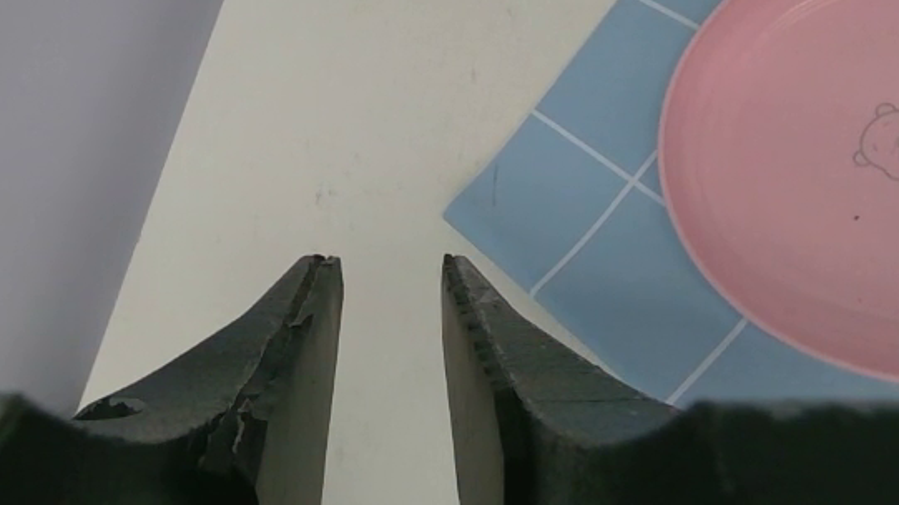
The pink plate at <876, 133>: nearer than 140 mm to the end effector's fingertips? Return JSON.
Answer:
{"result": false}
